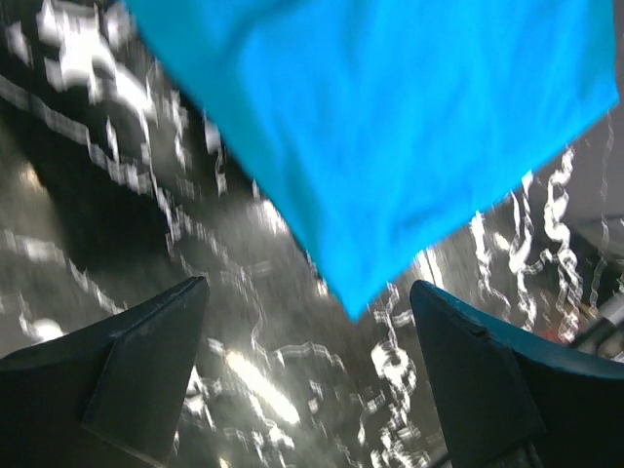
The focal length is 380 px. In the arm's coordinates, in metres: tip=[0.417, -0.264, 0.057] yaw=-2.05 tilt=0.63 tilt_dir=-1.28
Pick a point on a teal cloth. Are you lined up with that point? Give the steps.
Teal cloth: at (384, 119)
Where the gripper would land if lowered straight down: (267, 242)
Error right in the picture ≈ 0.053 m
Error up in the picture ≈ 0.057 m
Picture right, in the arm's axes = (cos(yaw), sin(yaw)) = (cos(-2.05), sin(-2.05)) = (-0.461, -0.887)
Picture up, in the arm's axes = (-sin(yaw), cos(yaw)) = (0.887, -0.461)
Move = error right × picture right + error up × picture up = 0.053 × (-0.461, -0.887) + 0.057 × (0.887, -0.461) = (0.026, -0.073) m
Target = tip + move = (0.417, -0.264) + (0.026, -0.073) = (0.443, -0.337) m
Distance to move = √(0.026² + (-0.073)²) = 0.077 m
Lined up (within 0.02 m)? 0.077 ≥ 0.02, so no
